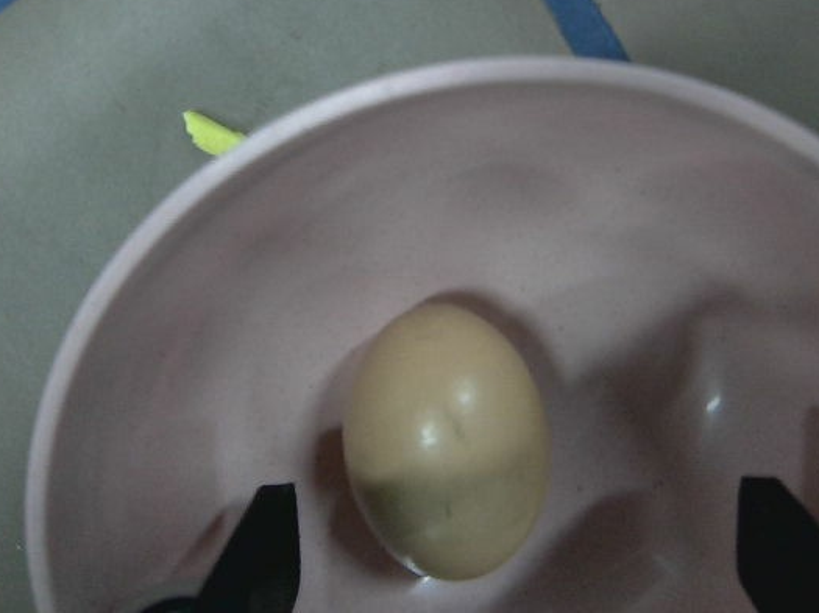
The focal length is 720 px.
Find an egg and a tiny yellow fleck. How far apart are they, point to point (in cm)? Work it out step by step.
Egg: pixel (443, 440), depth ≈ 14.2 cm
Tiny yellow fleck: pixel (211, 134), depth ≈ 16.5 cm
Gap in the image plane ≈ 8.3 cm
Depth gap = 16.5 - 14.2 = 2.3 cm
Straight-line distance = √(gap in the image plane² + depth gap²) = √(8.3² + 2.3²) = 8.6 cm
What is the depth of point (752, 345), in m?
0.15
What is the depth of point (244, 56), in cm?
16.3
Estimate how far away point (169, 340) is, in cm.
12.8
